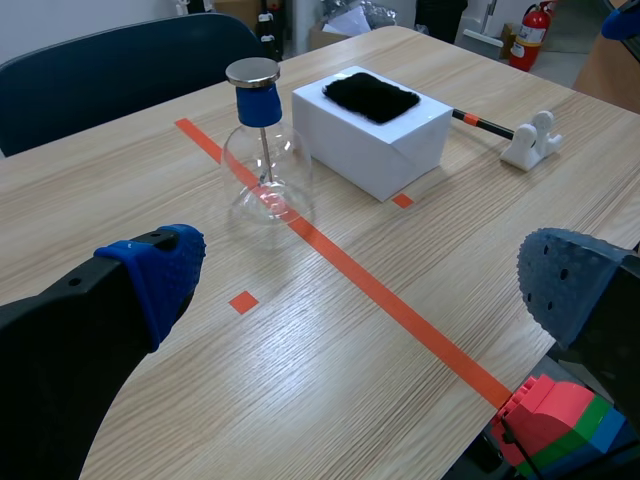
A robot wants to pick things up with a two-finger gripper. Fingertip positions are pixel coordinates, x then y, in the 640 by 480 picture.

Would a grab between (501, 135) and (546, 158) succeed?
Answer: Yes

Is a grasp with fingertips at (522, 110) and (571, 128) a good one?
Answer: No

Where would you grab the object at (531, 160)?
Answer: [[510, 125], [563, 147]]

